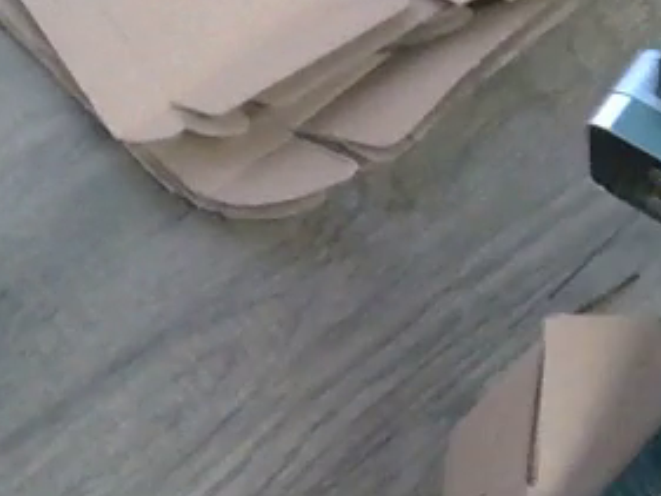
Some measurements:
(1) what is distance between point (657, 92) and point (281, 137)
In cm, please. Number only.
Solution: 25.0
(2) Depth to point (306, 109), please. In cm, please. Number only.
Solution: 44.1
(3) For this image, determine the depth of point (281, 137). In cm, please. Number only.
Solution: 43.5
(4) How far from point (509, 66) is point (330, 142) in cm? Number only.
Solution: 10.7
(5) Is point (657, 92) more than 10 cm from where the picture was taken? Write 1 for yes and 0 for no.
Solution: 1
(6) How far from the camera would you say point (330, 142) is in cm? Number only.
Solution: 43.0
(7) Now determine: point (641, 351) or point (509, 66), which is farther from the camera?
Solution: point (509, 66)
